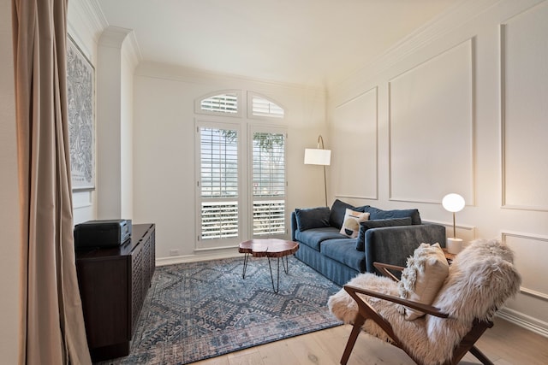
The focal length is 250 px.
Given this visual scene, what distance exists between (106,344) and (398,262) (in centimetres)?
246

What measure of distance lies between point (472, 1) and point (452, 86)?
2.55 feet

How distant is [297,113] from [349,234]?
8.03 feet

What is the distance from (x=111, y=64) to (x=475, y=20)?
3.88 meters

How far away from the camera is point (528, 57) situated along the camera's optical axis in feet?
6.84

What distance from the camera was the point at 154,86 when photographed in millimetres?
3740

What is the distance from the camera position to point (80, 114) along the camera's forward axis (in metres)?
2.32

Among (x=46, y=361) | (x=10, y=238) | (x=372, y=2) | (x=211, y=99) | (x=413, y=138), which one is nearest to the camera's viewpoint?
(x=10, y=238)

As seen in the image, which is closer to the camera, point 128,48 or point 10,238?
point 10,238

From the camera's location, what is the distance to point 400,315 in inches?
59.6

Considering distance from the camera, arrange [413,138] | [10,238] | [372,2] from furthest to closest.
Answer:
1. [413,138]
2. [372,2]
3. [10,238]

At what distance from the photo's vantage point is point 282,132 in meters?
4.49

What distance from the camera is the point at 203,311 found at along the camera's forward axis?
7.66 ft

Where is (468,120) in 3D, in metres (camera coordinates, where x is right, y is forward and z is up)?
(1.97, 2.50, 0.63)

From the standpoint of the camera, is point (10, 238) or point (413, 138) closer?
point (10, 238)

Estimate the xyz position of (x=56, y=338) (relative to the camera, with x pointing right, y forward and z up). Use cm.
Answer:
(-124, 141, -90)

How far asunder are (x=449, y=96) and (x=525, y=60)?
0.63 metres

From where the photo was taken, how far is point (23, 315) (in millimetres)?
1314

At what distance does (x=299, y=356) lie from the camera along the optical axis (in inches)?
68.8

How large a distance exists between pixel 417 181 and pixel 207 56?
3290 mm

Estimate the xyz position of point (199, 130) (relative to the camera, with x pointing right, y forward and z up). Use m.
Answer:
(-1.20, 3.96, 0.83)

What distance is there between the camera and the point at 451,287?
4.48 feet
